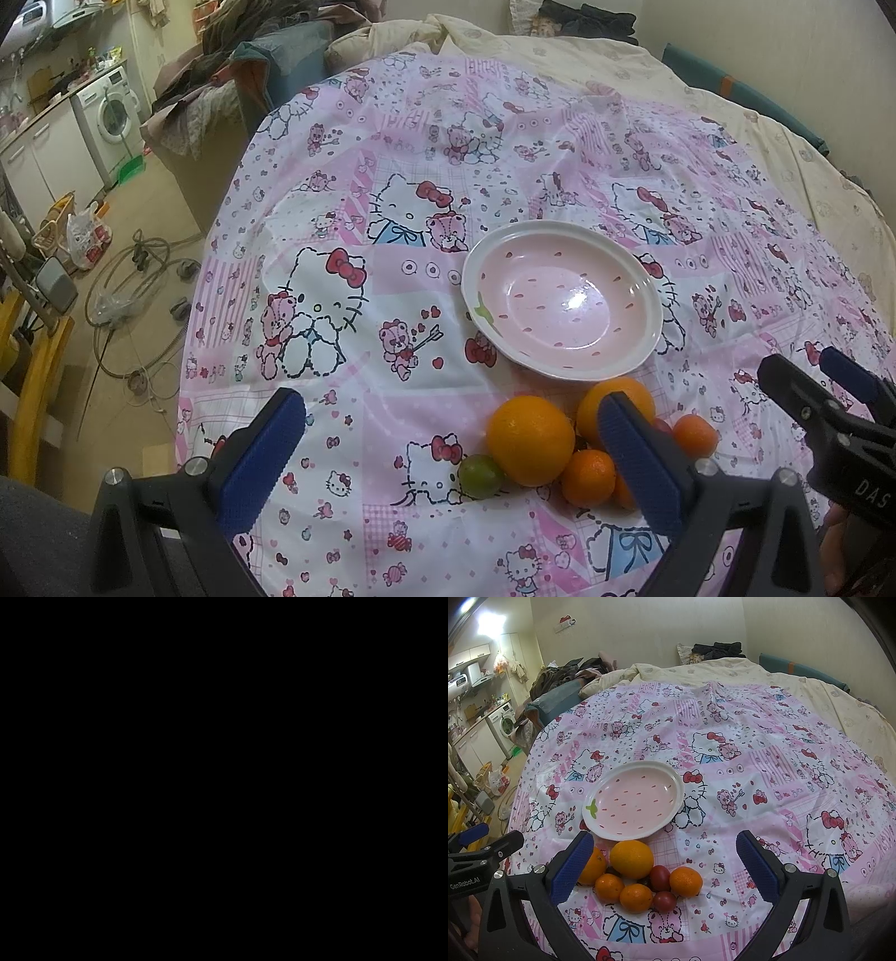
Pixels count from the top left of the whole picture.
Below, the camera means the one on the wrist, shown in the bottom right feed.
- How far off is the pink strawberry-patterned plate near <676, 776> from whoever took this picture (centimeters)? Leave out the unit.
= 33.4
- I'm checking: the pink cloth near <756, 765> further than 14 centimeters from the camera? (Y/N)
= Y
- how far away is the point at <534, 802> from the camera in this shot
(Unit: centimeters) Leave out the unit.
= 33.3
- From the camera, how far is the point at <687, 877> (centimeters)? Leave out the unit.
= 19.2
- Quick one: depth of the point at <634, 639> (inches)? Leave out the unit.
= 44.7
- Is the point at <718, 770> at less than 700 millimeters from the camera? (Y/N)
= Y
